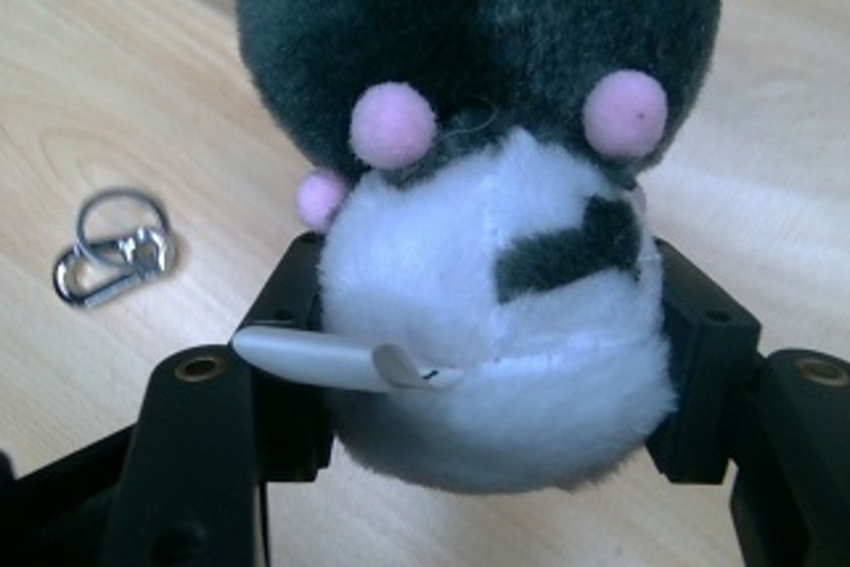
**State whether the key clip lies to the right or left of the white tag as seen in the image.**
Left

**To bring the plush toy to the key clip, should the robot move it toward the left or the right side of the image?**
Left

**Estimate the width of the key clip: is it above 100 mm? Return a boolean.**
False

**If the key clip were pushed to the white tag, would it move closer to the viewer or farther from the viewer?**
Closer

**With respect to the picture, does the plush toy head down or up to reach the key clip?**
Down

